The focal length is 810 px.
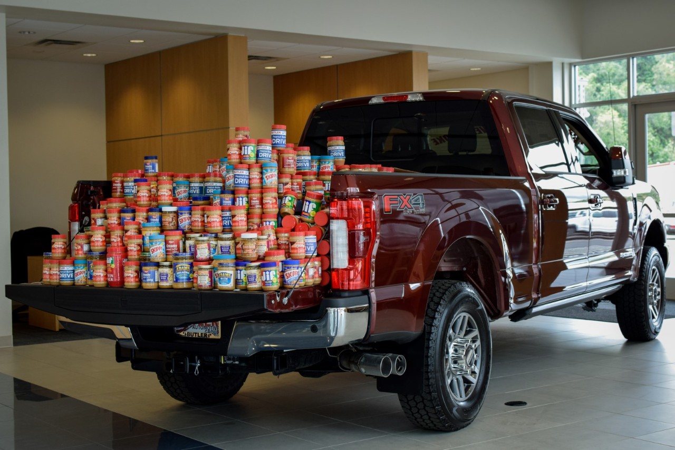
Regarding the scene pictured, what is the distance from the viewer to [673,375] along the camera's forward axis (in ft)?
17.5

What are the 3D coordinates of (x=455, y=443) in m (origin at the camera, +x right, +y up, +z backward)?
(0.56, -1.04, -3.84)

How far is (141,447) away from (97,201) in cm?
133

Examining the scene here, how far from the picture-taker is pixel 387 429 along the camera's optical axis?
4125 millimetres

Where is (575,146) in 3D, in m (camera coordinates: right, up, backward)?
(1.67, 0.55, -5.66)

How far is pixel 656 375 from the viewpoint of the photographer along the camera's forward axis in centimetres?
536

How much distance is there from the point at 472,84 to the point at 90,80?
6640mm

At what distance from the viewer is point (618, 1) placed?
11.3 m

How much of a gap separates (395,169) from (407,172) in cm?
23

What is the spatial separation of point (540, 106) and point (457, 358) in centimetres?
200

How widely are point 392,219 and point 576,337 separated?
13.4 feet

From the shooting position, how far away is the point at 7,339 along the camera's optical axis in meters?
7.46

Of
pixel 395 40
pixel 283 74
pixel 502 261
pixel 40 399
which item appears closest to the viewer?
pixel 502 261

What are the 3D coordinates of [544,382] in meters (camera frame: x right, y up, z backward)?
(1.34, -1.02, -5.22)

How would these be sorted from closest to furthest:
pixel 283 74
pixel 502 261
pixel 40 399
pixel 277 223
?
1. pixel 277 223
2. pixel 502 261
3. pixel 40 399
4. pixel 283 74

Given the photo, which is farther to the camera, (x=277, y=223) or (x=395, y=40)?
(x=395, y=40)

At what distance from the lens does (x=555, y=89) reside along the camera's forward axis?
40.4 ft

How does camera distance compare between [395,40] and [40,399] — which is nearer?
[40,399]

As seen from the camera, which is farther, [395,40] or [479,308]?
[395,40]

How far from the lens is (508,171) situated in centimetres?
468

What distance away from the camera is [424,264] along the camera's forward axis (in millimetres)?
3760

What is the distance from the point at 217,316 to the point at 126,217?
874mm

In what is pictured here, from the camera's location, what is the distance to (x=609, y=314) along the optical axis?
8406 millimetres
